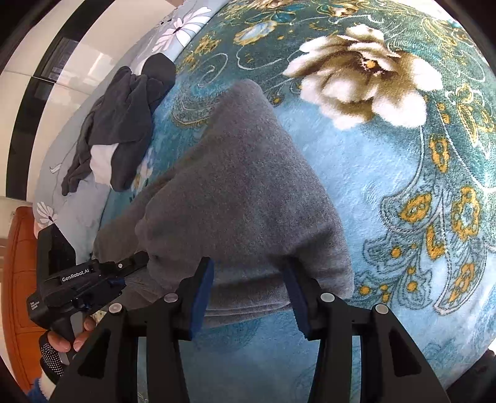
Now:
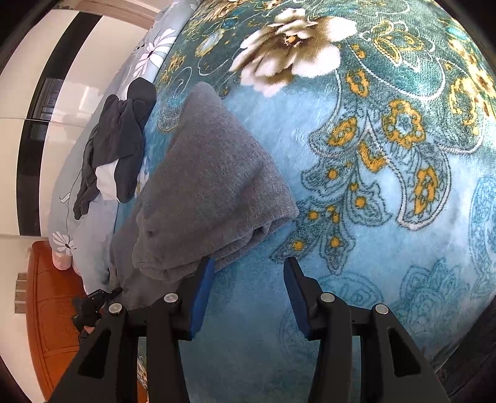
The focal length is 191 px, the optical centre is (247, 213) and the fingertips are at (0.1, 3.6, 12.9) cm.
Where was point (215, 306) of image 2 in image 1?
[222, 346]
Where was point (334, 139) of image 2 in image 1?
[406, 213]
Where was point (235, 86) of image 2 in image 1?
[292, 97]
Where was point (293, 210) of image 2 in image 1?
[346, 280]
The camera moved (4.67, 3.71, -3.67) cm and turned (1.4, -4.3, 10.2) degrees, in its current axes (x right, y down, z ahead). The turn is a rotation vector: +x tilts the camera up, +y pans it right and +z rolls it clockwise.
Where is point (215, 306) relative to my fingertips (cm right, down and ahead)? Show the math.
Same point in image 1: (222, 346)
Lens distortion: too large to triangulate
Estimated depth ≈ 19.1 cm
Right of the camera ≈ -3.6 cm
Down from the camera ≈ 10.2 cm
From the fingertips = (right, down, depth) - fingertips = (-3.6, 10.2, 19.1) - (0.1, 3.6, 12.9) = (-3.7, 6.6, 6.2) cm
Between the fingers? no
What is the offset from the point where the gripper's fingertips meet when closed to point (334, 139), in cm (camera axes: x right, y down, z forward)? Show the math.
Same point in image 1: (406, 213)
Lens distortion: too large to triangulate
Estimated depth ≈ 12.2 cm
Right of the camera ≈ 6.3 cm
Down from the camera ≈ -5.4 cm
From the fingertips = (right, down, depth) - fingertips = (6.3, -5.4, 12.2) - (0.1, 3.6, 12.9) = (6.2, -9.0, -0.7) cm
Between the fingers? no
